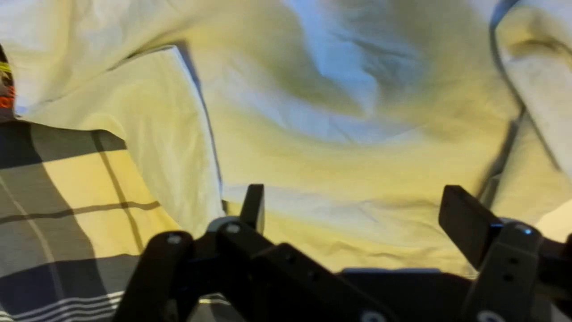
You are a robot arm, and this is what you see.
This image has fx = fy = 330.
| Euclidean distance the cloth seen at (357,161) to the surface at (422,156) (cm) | 5.5 |
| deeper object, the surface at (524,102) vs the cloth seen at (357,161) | cloth seen at (357,161) |
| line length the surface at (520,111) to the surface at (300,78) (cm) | 17.4 |
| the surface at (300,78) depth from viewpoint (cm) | 29.1 |
